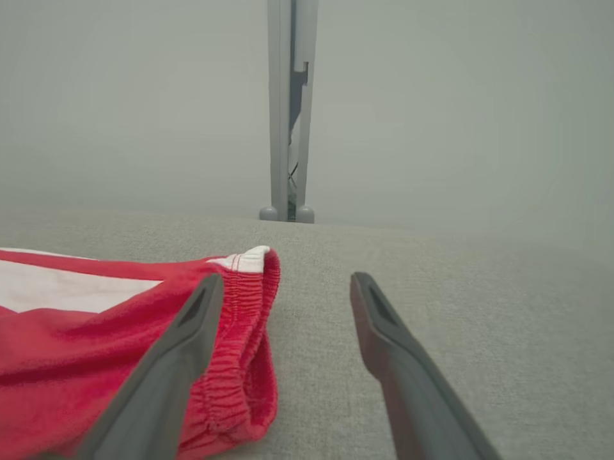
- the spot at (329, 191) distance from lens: 65.2 cm
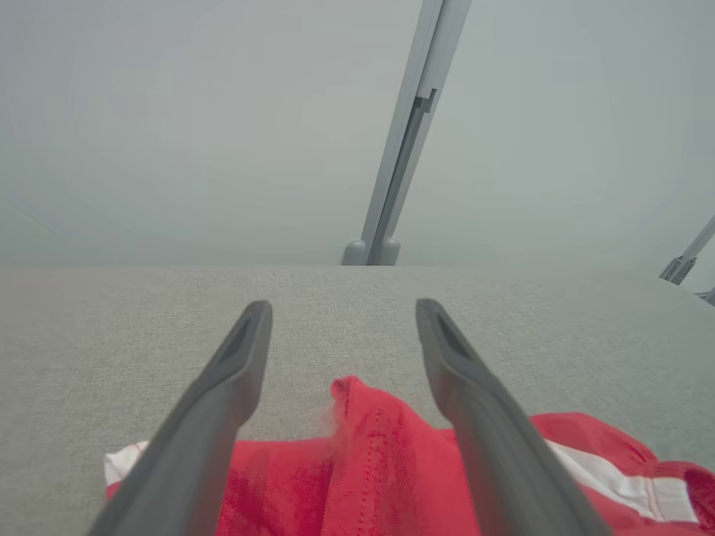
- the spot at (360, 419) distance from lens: 13.4 cm
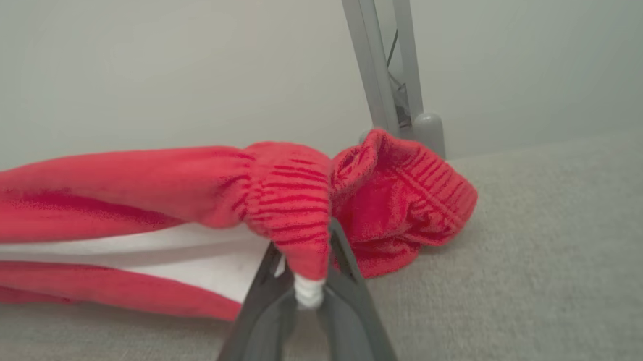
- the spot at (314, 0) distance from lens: 41.4 cm
